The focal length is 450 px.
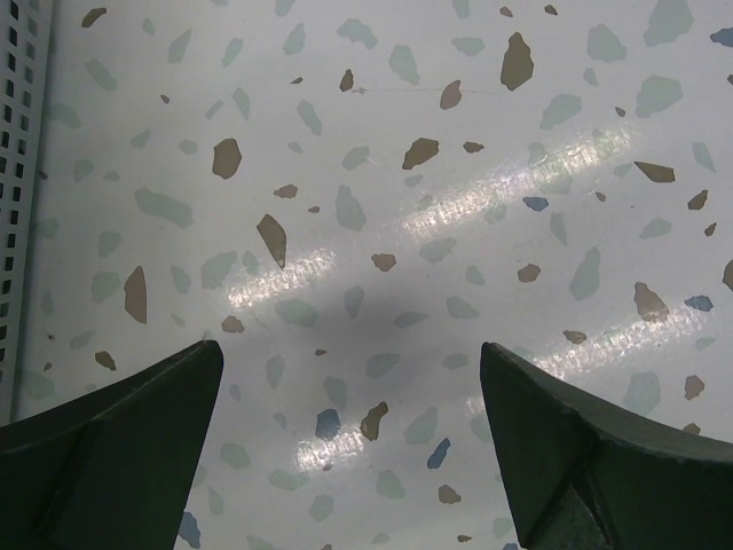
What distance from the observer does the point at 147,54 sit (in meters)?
0.213

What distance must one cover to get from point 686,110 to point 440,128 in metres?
0.108

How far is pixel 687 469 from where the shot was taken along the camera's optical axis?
0.052m

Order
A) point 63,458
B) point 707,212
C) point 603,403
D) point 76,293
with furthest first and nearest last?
point 76,293, point 707,212, point 603,403, point 63,458

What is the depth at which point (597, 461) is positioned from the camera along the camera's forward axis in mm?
73

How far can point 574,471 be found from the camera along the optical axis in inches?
3.19

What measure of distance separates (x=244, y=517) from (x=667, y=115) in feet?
0.889

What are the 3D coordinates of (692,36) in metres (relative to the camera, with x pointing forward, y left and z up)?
(0.194, -0.140, 0.106)

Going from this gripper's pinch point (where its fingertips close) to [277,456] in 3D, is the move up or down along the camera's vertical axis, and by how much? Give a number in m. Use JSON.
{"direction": "down", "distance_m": 0.061}

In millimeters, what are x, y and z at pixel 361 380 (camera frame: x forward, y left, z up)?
(210, 6, -48)

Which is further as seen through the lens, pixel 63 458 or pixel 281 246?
pixel 281 246

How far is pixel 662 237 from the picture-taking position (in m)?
0.197

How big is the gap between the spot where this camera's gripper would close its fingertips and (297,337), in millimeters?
69

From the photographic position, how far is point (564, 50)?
0.649ft

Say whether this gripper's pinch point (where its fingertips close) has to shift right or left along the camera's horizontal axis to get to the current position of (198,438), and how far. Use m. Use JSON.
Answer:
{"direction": "left", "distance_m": 0.042}

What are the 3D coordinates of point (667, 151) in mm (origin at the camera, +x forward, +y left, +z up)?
(196, -130, 56)

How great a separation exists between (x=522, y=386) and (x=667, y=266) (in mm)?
135

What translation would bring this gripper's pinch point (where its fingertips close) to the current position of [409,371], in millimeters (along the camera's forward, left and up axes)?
(60, -25, -19)

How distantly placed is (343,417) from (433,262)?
84 mm

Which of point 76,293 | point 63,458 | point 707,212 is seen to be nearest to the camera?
point 63,458

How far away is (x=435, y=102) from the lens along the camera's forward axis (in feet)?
0.666

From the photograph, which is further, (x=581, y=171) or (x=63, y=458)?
(x=581, y=171)

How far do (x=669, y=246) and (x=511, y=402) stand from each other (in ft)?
0.441

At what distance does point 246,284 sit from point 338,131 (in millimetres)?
84

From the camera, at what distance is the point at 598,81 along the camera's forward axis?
0.197 metres

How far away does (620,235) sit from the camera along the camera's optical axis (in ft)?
0.652

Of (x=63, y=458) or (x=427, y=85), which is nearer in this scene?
(x=63, y=458)
